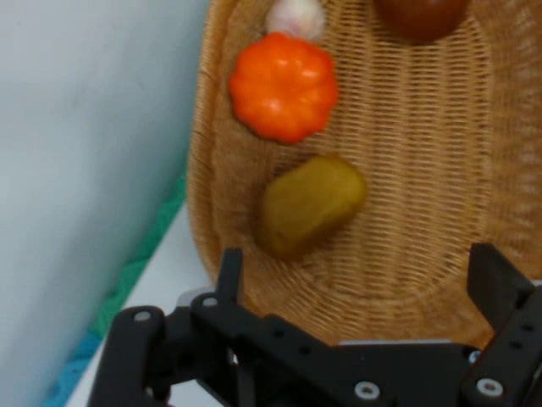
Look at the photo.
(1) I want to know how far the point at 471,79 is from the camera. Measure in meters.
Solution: About 0.413 meters.
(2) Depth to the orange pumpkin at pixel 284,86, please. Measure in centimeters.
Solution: About 38.0 centimeters.
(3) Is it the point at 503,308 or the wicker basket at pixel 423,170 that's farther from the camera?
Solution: The wicker basket at pixel 423,170.
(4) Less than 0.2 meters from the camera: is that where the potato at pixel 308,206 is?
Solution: No.
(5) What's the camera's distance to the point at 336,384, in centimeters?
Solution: About 9.6 centimeters.
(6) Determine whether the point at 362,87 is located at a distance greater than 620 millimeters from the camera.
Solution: No.
